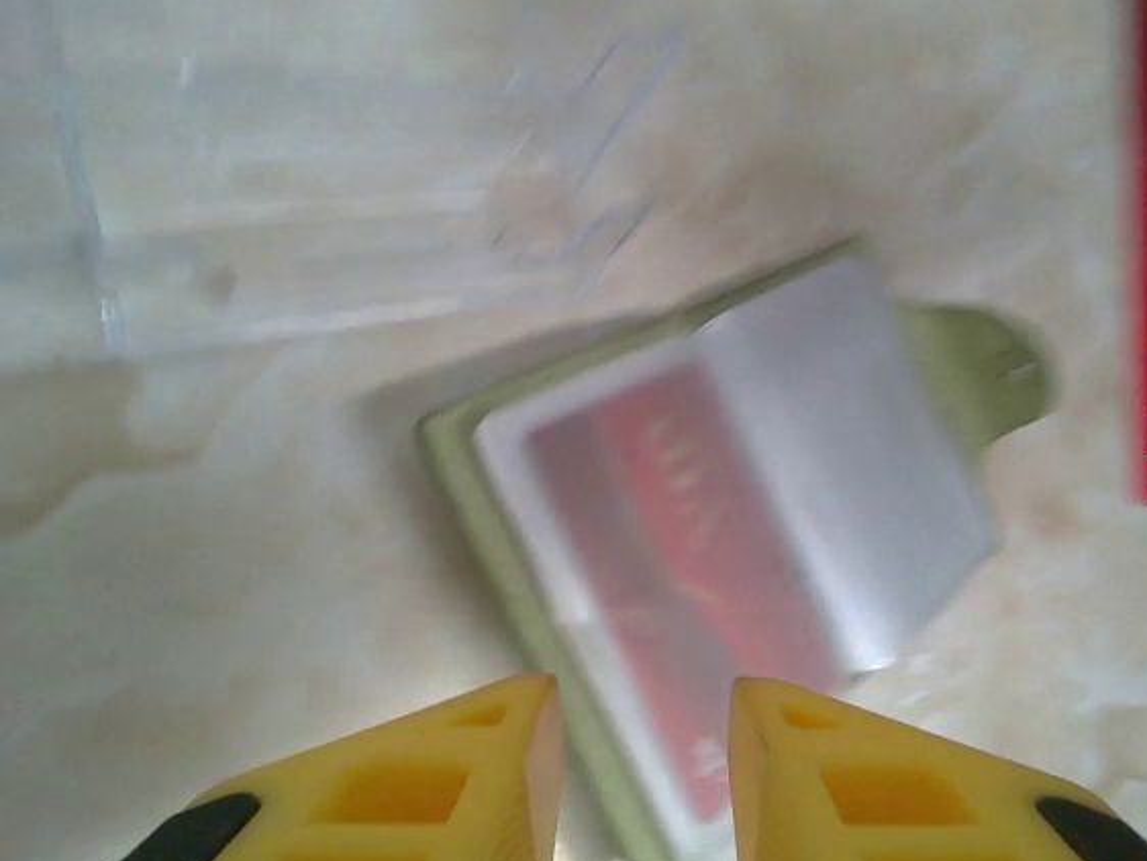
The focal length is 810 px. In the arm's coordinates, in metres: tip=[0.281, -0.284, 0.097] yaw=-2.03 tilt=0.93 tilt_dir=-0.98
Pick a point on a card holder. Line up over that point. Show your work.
Card holder: pixel (976, 362)
Where the gripper would land: (431, 701)
Error right in the picture ≈ 0.155 m
Error up in the picture ≈ 0.098 m
Picture right, in the arm's axes = (cos(yaw), sin(yaw)) = (cos(-2.03), sin(-2.03)) = (-0.443, -0.896)
Picture up, in the arm's axes = (-sin(yaw), cos(yaw)) = (0.896, -0.443)
Move = error right * picture right + error up * picture up = 0.155 * (-0.443, -0.896) + 0.098 * (0.896, -0.443) = (0.019, -0.182) m
Goal = tip + move = (0.281, -0.284) + (0.019, -0.182) = (0.300, -0.466) m
Length of the move = sqrt(0.019^2 + (-0.182)^2) = 0.183 m
Lined up already (within 0.02 m)? 0.183 >= 0.02, so no
